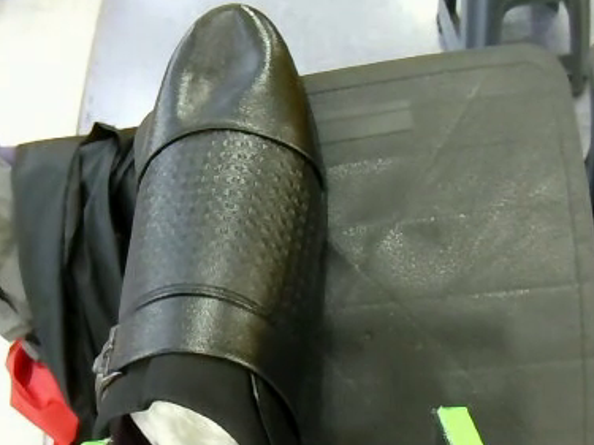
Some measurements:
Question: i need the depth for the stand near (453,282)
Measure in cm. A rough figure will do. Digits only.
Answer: 24

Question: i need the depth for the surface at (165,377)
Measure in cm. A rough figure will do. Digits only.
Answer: 17

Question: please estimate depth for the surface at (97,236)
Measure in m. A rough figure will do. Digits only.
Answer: 0.62

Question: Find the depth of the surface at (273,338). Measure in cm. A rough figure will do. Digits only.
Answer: 19

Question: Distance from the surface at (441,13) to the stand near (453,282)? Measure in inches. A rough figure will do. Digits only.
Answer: 53

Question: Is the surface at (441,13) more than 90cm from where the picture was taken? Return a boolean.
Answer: True

